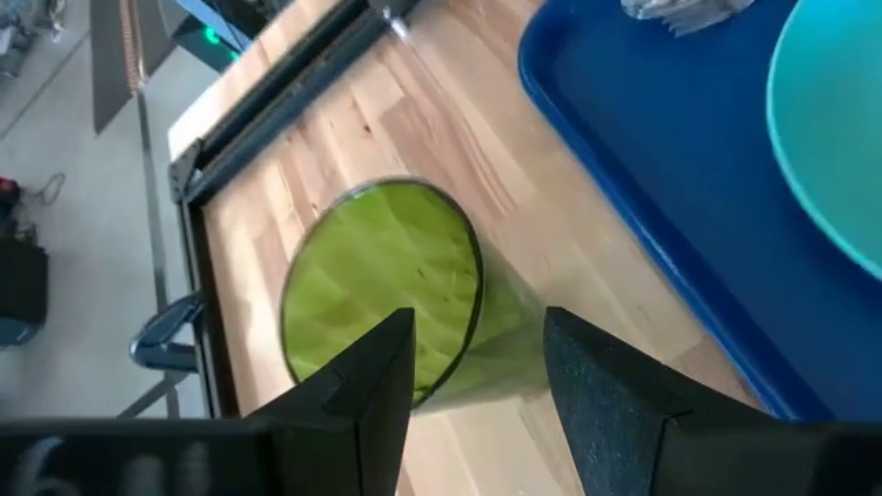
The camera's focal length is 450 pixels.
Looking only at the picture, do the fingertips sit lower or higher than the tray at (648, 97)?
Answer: The fingertips are lower in the picture.
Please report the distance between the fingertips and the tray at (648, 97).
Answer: 25.8cm away.
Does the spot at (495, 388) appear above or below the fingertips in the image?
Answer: In the image, the spot at (495, 388) is below the fingertips.
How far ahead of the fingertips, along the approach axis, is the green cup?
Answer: Roughly 7.7cm.
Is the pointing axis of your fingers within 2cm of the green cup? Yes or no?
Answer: No.
